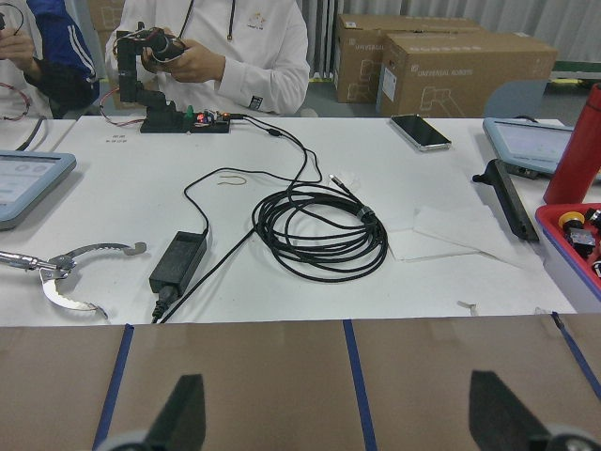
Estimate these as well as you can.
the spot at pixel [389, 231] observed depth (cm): 73.5
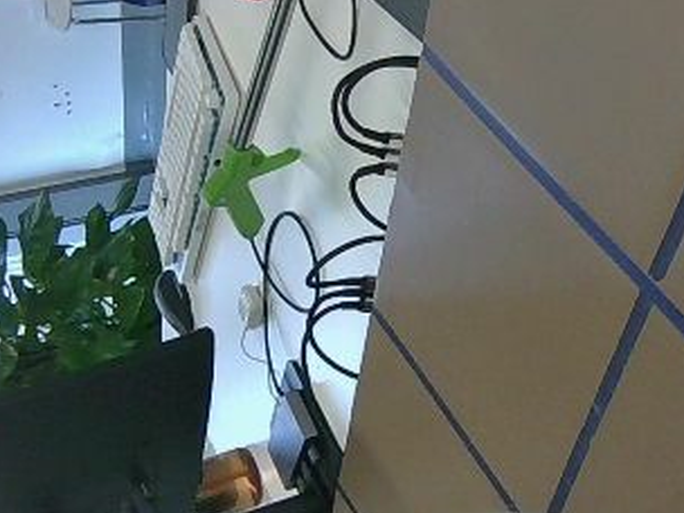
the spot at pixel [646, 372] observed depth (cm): 55.4
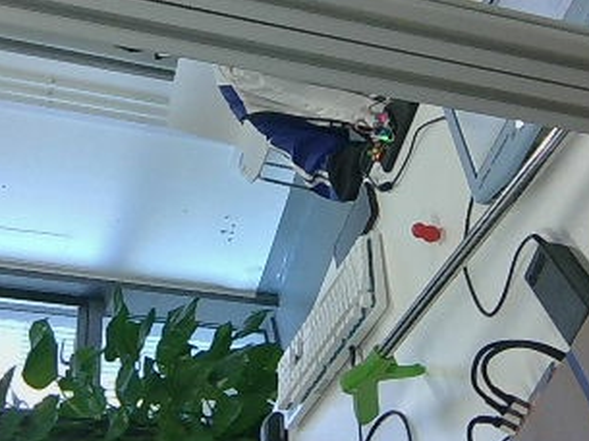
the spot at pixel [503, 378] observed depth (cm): 93.3
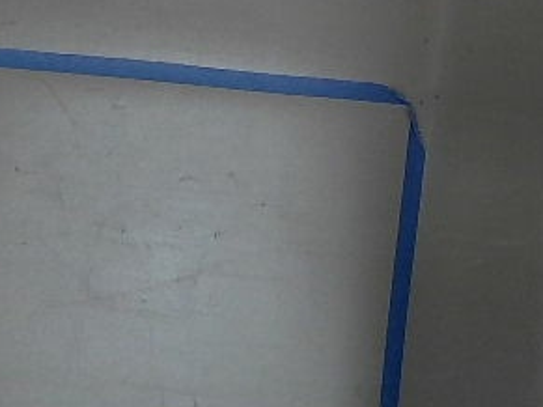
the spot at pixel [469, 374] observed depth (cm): 47.6
